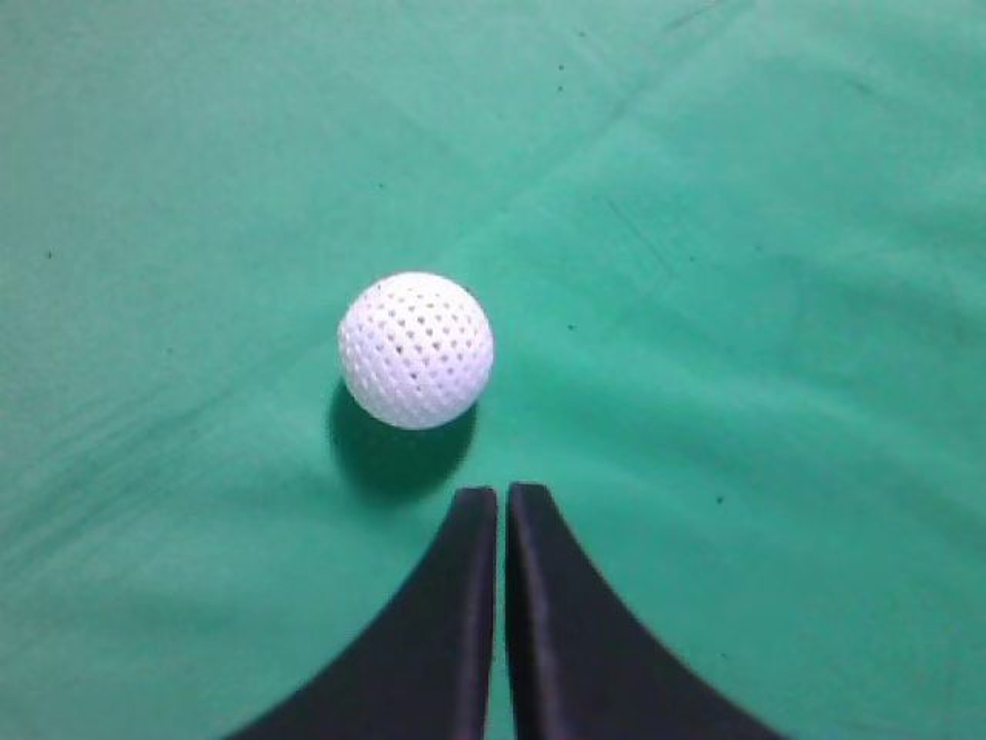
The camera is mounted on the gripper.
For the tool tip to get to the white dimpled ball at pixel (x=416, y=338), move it two centimetres left, one centimetre up and six centimetres forward.
